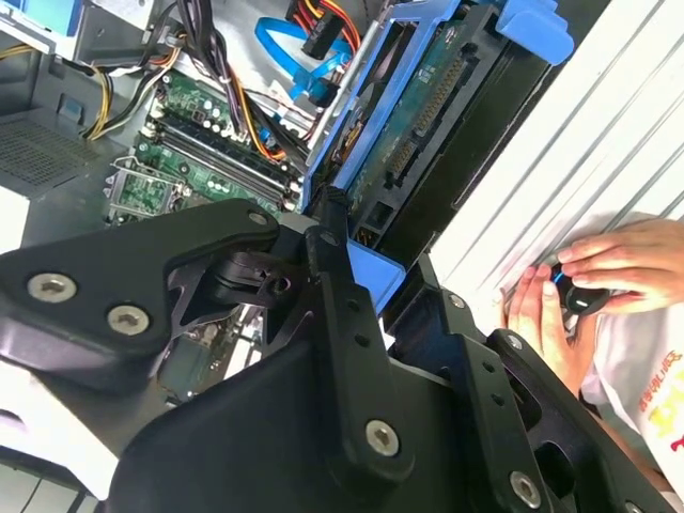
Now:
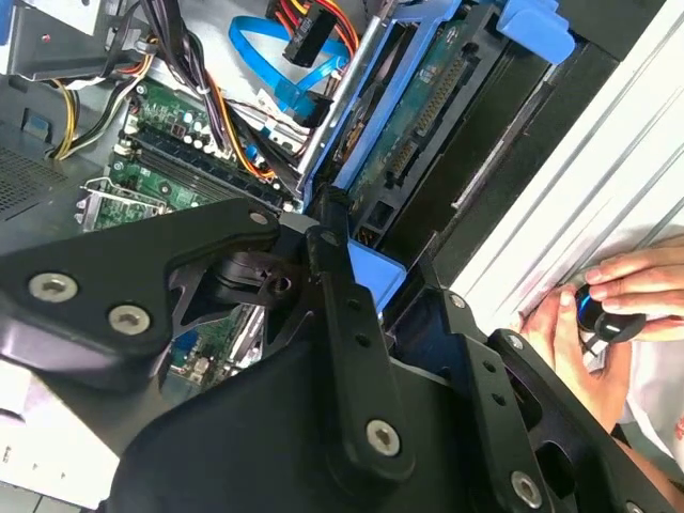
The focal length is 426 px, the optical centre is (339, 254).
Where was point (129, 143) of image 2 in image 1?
[154, 127]
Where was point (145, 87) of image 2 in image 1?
[171, 77]
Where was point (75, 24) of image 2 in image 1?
[132, 20]
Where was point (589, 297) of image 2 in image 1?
[561, 274]
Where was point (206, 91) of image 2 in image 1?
[228, 81]
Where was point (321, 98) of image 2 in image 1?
[331, 84]
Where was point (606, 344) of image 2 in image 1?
[577, 317]
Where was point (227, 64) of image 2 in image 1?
[243, 59]
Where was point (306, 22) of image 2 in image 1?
[320, 24]
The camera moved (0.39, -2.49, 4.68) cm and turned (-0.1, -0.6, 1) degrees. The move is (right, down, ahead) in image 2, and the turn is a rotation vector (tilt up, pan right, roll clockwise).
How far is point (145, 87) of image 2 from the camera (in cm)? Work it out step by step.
In image 1: (171, 77)
Lens distortion: small
Corrected for the turn = (171, 77) rotated by (0.1, 0.6, -1) degrees = (173, 80)
Shift in x = 173 − 145 = 28 px
Pixels from centre = 173 − 339 = -166 px
Depth = (focal length × move right − pixels from centre × move ahead) / shift = (426 × 0.39 − (-166) × 4.68) / 28 = (166.14 − (-776.88)) / 28 = 943.02 / 28 = 33.7 cm
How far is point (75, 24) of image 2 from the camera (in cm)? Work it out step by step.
In image 1: (132, 20)
Lens distortion: small
Corrected for the turn = (132, 20) rotated by (0.1, 0.6, -1) degrees = (133, 24)
Shift in x = 133 − 75 = 58 px
Pixels from centre = 133 − 339 = -206 px
Depth = (focal length × move right − pixels from centre × move ahead) / shift = (426 × 0.39 − (-206) × 4.68) / 58 = (166.14 − (-964.08)) / 58 = 1130.22 / 58 = 19.5 cm
